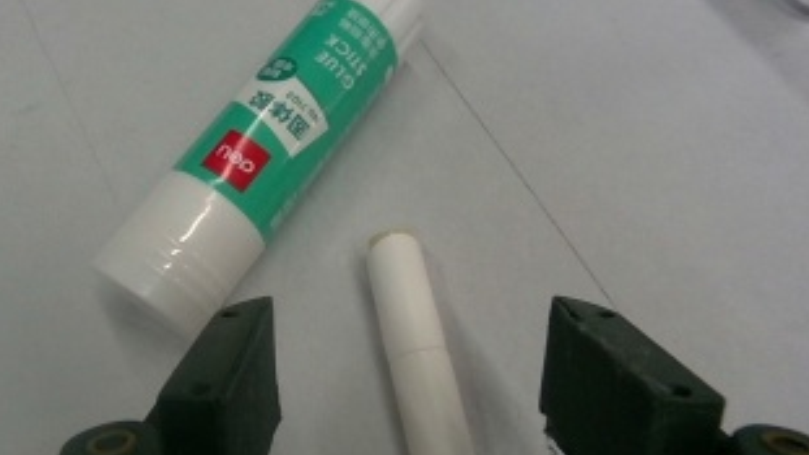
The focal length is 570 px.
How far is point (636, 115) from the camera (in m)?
0.150
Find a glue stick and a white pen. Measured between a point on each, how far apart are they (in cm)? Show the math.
Glue stick: pixel (266, 154), depth ≈ 11.5 cm
White pen: pixel (433, 414), depth ≈ 11.3 cm
Gap in the image plane ≈ 6.2 cm
Depth gap = 11.5 - 11.3 = 0.2 cm
Total distance = √(gap in the image plane² + depth gap²) = √(6.2² + 0.2²) = 6.2 cm
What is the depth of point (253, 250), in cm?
11.8
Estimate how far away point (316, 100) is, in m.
0.121
